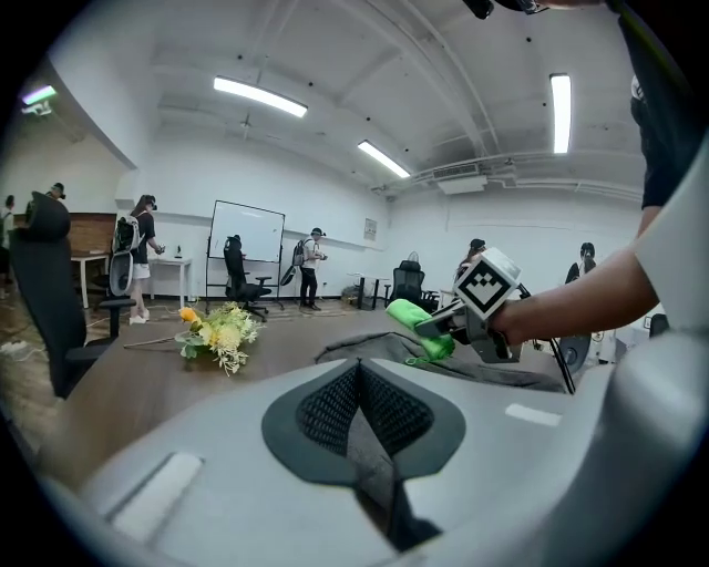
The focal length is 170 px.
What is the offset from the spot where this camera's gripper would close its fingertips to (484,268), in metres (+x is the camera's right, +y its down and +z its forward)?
(0.158, -0.065, 0.074)

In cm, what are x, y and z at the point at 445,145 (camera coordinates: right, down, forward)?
(164.4, -241.2, 235.4)

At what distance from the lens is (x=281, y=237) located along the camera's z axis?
9.148 feet

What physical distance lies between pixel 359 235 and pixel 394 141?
223.6 cm

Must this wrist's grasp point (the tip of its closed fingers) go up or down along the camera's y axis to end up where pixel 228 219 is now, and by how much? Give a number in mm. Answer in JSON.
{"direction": "up", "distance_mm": 958}

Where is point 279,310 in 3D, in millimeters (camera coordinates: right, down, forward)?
(-1279, 556, 2655)

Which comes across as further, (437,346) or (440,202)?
(440,202)

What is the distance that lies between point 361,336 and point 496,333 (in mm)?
282

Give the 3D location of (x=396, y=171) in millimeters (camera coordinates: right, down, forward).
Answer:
(723, -1911, 2653)

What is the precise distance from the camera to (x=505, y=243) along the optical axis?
2.468 metres

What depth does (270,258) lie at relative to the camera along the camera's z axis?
8.898 ft

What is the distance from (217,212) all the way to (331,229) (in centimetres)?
224.3

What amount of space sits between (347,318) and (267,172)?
10.696 ft

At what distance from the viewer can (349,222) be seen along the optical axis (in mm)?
3877

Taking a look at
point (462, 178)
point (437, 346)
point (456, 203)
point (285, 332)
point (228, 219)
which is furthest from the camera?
point (456, 203)

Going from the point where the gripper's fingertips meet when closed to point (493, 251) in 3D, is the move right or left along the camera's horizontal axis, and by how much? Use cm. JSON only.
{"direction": "right", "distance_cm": 18.8}

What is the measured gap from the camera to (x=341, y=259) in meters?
3.959

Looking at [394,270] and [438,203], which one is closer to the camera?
[394,270]

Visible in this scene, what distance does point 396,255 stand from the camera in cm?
443.7

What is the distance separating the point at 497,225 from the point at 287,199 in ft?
13.430

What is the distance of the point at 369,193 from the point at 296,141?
85.68 inches

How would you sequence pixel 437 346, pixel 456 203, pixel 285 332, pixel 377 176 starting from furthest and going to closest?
pixel 377 176 > pixel 456 203 > pixel 285 332 > pixel 437 346

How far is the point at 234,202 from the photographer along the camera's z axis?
7.767ft

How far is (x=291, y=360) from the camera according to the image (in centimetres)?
34.0

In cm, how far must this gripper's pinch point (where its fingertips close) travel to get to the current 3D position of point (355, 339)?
27.9

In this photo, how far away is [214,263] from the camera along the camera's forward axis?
2.265m

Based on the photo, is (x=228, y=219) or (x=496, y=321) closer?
(x=496, y=321)
